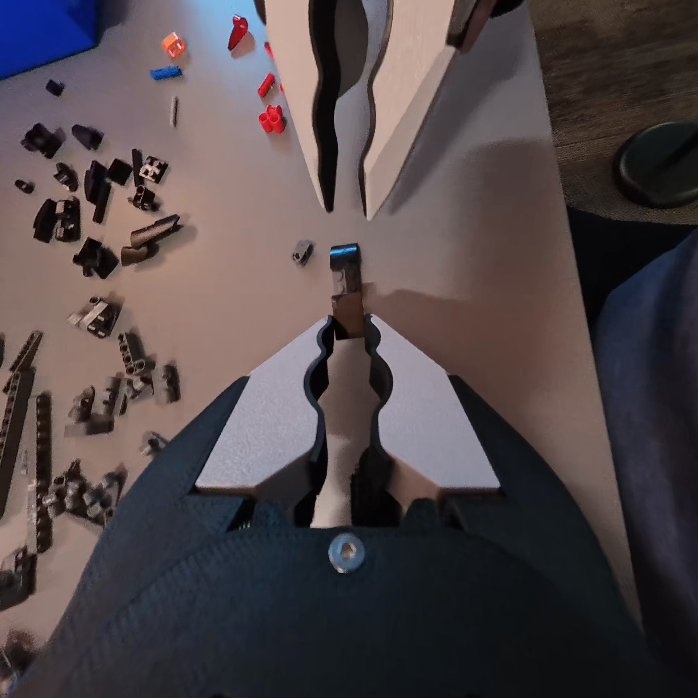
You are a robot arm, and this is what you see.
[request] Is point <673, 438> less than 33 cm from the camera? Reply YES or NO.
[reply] YES
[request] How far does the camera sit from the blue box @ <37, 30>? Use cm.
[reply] 22.7 cm
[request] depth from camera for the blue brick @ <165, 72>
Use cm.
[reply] 21.8 cm
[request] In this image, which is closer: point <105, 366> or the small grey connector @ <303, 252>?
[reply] the small grey connector @ <303, 252>
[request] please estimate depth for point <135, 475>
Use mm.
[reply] 188 mm
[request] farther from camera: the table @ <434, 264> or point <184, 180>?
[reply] point <184, 180>
